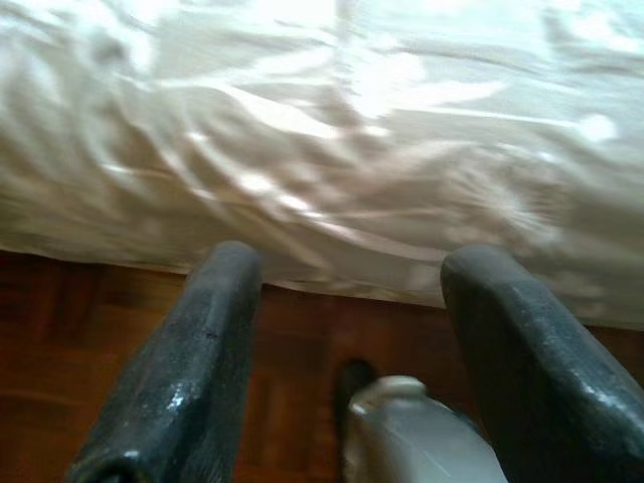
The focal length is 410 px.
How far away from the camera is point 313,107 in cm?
26.2

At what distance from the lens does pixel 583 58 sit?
0.864 feet

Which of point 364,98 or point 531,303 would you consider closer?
point 531,303

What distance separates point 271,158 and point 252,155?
0.013 metres

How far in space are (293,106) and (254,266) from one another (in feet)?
0.634

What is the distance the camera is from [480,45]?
26.6 cm

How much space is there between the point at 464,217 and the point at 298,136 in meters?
0.123

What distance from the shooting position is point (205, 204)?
0.909ft

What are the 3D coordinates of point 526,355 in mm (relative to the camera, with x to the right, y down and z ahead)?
(33, 18, 64)

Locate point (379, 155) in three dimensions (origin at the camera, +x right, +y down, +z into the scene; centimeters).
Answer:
(3.8, -5.6, 26.2)

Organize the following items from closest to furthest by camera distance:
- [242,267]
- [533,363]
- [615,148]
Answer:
[533,363] < [242,267] < [615,148]

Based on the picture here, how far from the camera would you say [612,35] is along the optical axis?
26.6 centimetres

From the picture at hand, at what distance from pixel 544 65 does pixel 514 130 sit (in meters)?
0.050

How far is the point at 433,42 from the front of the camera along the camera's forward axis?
26.7 cm

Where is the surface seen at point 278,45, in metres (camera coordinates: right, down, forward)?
(-0.028, -0.131, 0.268)

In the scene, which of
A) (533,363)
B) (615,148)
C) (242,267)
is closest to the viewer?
(533,363)

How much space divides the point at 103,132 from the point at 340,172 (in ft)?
0.521

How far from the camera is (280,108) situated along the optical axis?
262mm

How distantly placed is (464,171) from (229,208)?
0.158 meters

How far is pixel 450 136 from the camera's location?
0.849ft

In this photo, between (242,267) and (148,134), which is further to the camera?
(148,134)

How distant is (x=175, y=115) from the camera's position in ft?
0.860

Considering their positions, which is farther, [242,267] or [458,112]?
[458,112]
